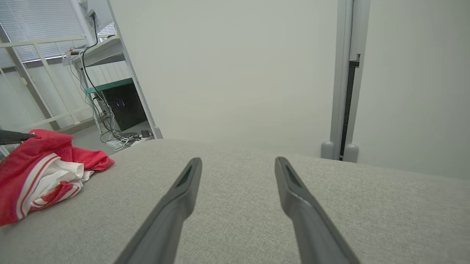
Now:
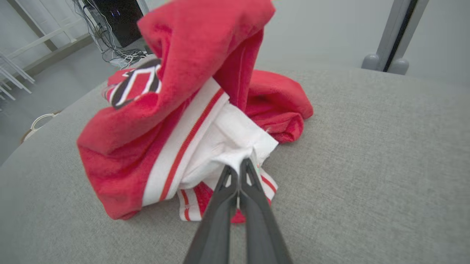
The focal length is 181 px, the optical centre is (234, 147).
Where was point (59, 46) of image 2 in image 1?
[62, 127]
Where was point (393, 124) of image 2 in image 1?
[323, 206]
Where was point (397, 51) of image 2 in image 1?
[346, 139]
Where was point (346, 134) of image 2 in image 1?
[283, 216]
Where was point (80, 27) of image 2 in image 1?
[86, 112]
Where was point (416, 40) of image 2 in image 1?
[358, 129]
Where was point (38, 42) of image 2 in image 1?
[43, 122]
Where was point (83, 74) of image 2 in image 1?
hidden
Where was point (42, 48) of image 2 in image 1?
[45, 128]
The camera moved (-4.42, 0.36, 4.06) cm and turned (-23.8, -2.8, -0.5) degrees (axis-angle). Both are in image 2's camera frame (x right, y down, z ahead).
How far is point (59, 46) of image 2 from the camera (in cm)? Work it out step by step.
Same point in image 1: (62, 127)
Lens distortion: too large to triangulate
Depth by eye ≈ 234.1 cm
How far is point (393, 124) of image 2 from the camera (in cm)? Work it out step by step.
Same point in image 1: (323, 206)
Lens distortion: too large to triangulate
Depth by eye ≈ 17.6 cm
